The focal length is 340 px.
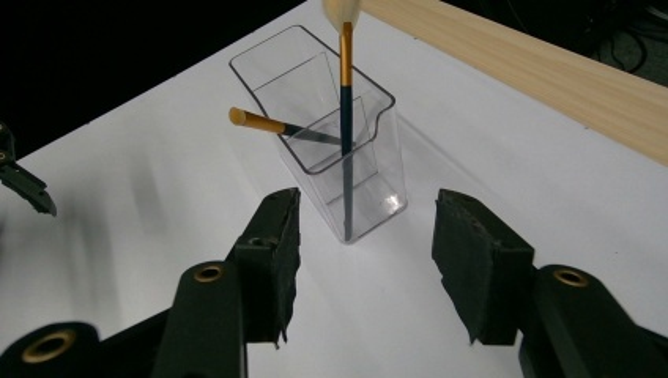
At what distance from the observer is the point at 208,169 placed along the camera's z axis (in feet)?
1.11

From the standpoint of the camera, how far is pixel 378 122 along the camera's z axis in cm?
18.1

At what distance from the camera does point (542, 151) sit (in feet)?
0.85

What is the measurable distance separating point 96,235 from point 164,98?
7.70 inches

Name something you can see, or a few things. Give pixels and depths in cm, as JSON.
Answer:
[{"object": "holder", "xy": [371, 189], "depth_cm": 21.9}]

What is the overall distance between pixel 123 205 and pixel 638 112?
0.47 meters

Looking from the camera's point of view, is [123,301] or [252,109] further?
[252,109]

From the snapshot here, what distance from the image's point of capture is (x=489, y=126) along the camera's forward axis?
28.7 cm

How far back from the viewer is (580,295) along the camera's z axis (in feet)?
0.20

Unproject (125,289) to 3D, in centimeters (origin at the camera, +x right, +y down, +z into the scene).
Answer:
(-17.0, 8.2, 27.8)

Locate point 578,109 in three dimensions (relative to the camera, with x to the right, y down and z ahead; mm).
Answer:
(217, -70, 301)

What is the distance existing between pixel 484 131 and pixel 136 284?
0.31 m

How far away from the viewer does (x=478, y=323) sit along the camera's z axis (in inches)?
2.95

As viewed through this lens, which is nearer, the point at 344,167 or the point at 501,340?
the point at 501,340

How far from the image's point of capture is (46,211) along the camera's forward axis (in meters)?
0.24

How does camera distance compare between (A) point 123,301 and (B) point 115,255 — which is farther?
(B) point 115,255

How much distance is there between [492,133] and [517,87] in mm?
90

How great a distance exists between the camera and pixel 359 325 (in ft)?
0.71
